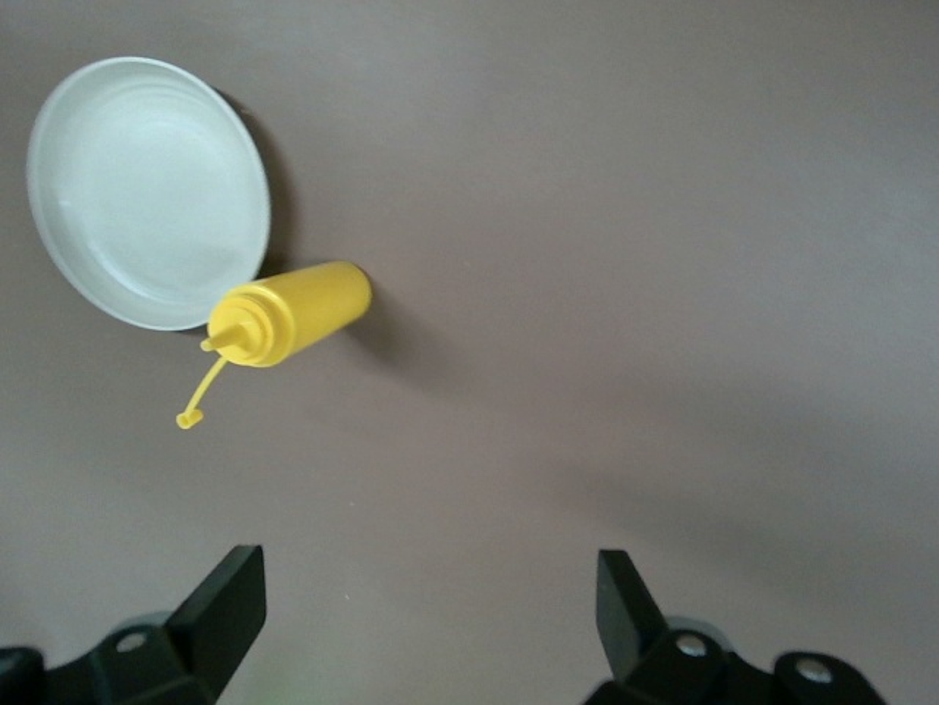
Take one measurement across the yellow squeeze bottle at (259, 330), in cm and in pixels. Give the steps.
Real size ≈ 4.7 cm
Opposite edges: (232, 289), (279, 361)
Size in pixels = sqrt((279 - 232)^2 + (361 - 289)^2) = 86 px
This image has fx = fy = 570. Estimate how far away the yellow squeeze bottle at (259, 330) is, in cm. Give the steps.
Depth = focal length * real size / size in pixels = 570 * 4.7 / 86 = 31.2 cm
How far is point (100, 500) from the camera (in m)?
0.537
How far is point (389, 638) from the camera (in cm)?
52.0
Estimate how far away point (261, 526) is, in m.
0.513
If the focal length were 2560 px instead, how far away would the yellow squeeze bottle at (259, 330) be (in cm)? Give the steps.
Depth = focal length * real size / size in pixels = 2560 * 4.7 / 86 = 139.9 cm
